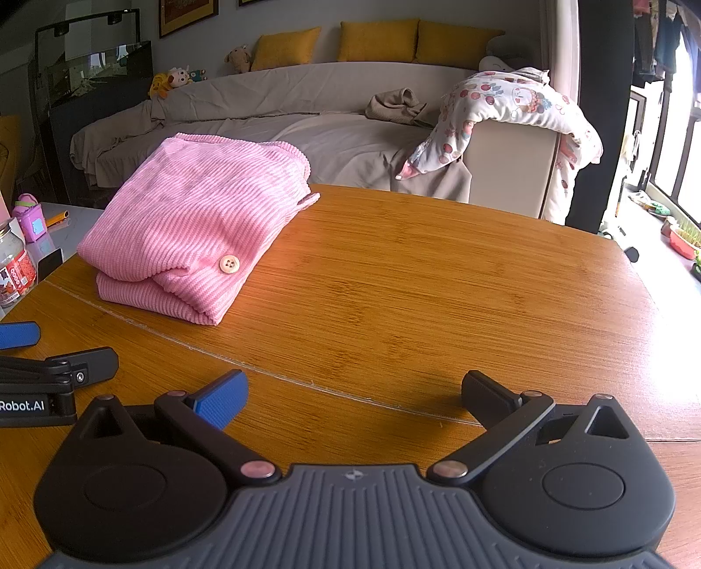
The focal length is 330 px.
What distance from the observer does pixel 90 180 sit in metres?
1.47

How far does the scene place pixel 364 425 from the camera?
141mm

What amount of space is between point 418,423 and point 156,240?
182 mm

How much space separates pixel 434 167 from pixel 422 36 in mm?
971

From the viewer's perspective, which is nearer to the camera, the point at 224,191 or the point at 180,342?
the point at 180,342

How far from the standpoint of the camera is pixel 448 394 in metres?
0.15

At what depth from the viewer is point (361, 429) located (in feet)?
0.46

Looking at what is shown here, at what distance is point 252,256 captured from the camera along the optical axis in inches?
7.87

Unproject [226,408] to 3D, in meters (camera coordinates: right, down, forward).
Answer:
(-0.048, 0.041, 0.110)

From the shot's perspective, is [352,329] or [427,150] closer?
[352,329]

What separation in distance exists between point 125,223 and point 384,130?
0.98m

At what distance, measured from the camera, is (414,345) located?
18.1 centimetres

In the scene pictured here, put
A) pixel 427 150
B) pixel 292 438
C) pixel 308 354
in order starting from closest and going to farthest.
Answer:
pixel 292 438
pixel 308 354
pixel 427 150

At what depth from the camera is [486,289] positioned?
221mm

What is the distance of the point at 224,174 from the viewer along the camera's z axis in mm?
225

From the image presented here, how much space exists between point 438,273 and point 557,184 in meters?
0.70

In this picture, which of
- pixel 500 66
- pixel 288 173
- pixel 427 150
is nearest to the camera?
pixel 288 173

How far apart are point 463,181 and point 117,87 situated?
2.58 meters

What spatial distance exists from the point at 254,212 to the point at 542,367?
200 millimetres

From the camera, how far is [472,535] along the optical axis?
0.124 ft

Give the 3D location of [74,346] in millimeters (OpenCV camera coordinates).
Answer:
(-202, 35, 169)

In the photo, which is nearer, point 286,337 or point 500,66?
point 286,337

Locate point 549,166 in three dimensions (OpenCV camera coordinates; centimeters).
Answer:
(47.3, -32.0, 64.8)
